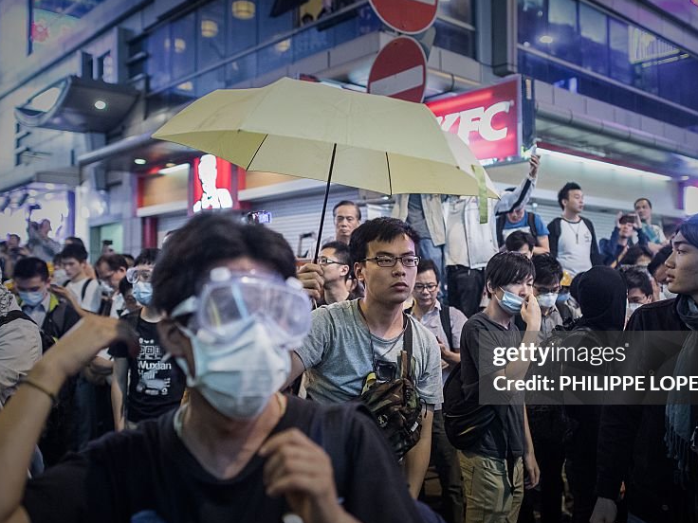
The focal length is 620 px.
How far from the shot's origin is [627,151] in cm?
1420

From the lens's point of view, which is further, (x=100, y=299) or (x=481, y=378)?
(x=100, y=299)

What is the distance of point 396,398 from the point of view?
9.56 ft

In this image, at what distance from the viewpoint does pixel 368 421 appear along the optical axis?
1.56m

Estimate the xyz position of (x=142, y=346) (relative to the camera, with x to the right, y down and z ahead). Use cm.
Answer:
(-141, 58, 430)

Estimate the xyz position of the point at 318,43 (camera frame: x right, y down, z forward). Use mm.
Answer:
(-526, -3786, 10701)

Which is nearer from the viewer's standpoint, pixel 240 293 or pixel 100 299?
pixel 240 293

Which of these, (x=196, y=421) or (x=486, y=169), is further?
(x=486, y=169)

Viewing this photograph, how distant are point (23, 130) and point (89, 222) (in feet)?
32.0

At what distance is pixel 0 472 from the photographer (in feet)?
4.32

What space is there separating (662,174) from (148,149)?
1264 cm

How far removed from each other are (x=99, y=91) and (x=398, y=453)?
13584 mm

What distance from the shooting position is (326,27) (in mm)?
10590

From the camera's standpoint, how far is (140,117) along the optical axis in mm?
15075

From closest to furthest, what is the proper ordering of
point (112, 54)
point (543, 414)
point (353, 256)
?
point (353, 256), point (543, 414), point (112, 54)

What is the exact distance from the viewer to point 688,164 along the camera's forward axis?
1537 cm

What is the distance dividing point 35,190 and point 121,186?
7.84 m

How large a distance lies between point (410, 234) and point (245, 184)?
1002cm

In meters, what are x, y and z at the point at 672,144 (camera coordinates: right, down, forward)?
(7.68, -2.77, 14.17)

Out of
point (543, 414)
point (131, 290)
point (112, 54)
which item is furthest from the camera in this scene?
point (112, 54)

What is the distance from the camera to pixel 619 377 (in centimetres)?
311

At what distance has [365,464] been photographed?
144cm

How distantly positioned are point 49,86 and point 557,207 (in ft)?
32.6
